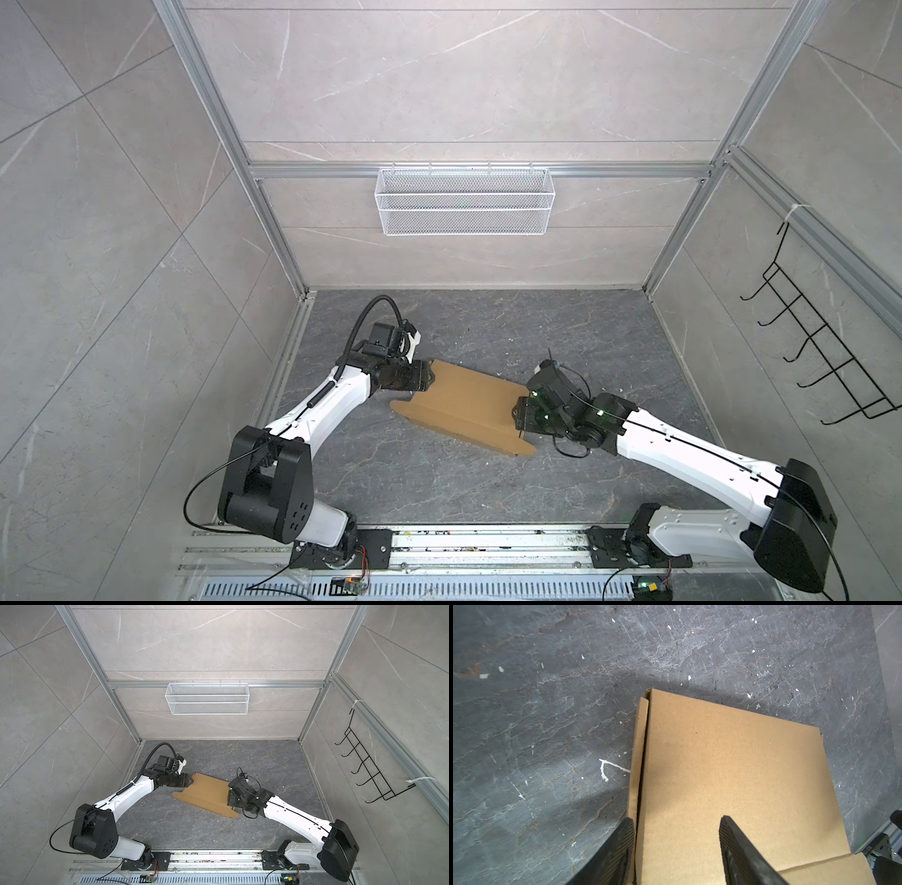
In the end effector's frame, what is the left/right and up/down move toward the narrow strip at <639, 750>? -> left: 3.2 cm / up: 1.6 cm
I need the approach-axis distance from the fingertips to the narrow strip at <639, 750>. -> 5.9 cm
